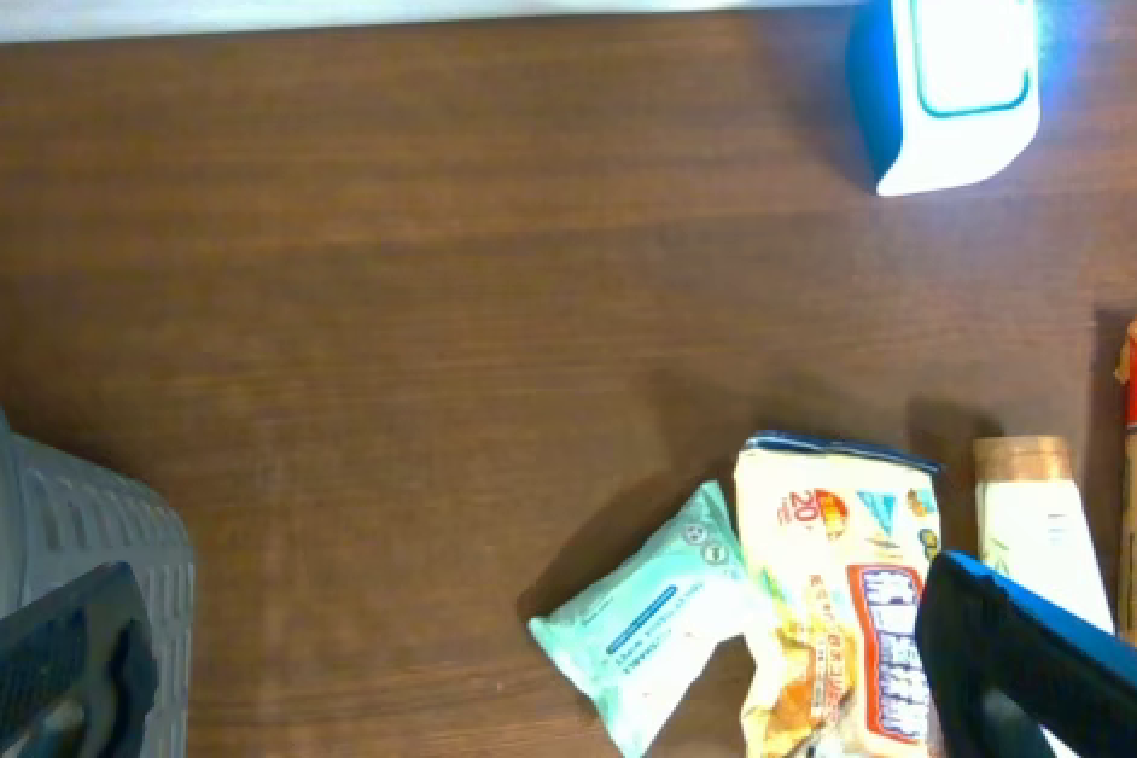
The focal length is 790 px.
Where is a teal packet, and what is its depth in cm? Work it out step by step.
Pixel: (628, 638)
Edges: (582, 690), (743, 563)
Span in pixels = √((743 - 582)² + (690 - 563)²) = 205 px
True span ≈ 11.0 cm
Distance = focal length × true span / span in pixels = 790 × 11.0 / 205 = 42.4 cm
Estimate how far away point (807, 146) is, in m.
0.52
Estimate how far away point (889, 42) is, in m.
0.47
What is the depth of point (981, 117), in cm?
46.0
